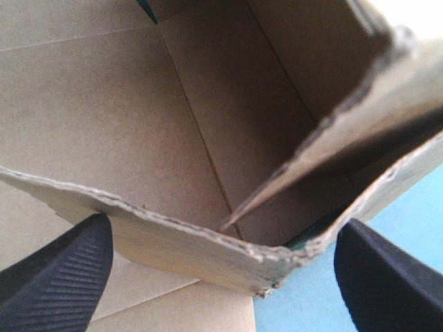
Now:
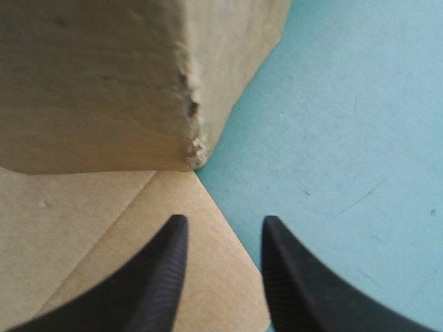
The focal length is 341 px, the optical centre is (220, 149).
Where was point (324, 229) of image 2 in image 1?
out of view
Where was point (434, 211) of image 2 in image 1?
out of view
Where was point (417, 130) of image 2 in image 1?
hidden
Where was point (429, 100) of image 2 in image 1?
out of view
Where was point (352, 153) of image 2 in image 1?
hidden
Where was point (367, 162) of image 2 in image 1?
hidden
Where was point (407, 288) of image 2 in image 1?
out of view
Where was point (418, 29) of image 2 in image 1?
out of view
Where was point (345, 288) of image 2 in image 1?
on the gripper
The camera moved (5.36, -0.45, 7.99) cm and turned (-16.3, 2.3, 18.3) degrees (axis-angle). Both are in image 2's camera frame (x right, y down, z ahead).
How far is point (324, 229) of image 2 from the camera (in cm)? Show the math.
In image 1: out of view, so can't triangulate
Depth ≈ 20.0 cm
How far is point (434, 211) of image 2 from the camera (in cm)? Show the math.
In image 1: out of view, so can't triangulate
Depth ≈ 20.9 cm
